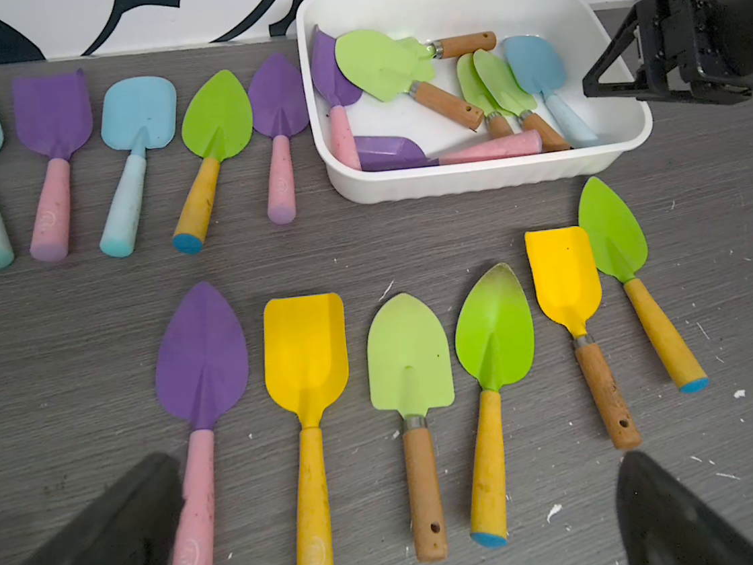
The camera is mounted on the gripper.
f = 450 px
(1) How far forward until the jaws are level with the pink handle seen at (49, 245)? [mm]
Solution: 269 mm
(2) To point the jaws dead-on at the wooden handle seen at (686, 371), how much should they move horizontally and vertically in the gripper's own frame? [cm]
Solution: 25.2 cm to the right, 18.6 cm down
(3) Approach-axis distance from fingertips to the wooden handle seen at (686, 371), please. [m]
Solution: 0.225 m
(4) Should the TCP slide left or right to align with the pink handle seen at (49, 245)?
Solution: Left
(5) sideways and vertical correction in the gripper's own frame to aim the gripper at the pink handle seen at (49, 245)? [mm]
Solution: 284 mm to the left, 96 mm down
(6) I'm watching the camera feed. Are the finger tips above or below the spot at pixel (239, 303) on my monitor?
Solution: Below
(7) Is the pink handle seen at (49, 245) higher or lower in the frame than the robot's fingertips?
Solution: Higher
